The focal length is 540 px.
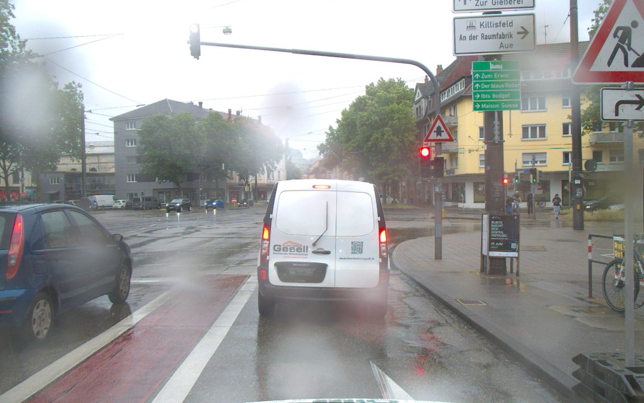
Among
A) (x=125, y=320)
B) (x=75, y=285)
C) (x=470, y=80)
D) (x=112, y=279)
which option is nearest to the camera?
(x=75, y=285)

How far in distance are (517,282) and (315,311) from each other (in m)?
6.45

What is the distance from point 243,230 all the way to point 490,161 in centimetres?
684

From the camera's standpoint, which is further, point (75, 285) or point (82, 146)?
point (82, 146)

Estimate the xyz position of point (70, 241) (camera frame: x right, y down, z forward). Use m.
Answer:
(-3.15, 0.50, 6.64)

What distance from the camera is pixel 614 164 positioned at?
5279cm

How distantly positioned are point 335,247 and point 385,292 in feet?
2.72

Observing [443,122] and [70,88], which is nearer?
[443,122]

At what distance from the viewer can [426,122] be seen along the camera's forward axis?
12033 millimetres

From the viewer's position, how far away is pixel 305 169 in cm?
690

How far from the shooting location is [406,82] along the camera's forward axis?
12.0m

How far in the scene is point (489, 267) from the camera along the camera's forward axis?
38.4 feet

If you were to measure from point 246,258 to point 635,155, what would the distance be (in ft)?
186

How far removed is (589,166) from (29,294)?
5722 cm

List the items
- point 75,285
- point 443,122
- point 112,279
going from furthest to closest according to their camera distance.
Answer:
1. point 443,122
2. point 112,279
3. point 75,285

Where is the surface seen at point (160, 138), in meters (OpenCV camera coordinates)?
(-23.13, -7.93, 75.06)

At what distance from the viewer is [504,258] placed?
11628mm

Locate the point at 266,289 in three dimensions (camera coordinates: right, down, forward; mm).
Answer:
(-758, 1093, 6809)

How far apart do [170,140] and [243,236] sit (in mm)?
72027

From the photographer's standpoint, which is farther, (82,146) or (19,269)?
(82,146)

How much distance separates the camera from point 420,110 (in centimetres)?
1208

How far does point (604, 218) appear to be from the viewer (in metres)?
33.5

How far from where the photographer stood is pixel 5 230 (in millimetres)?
5380
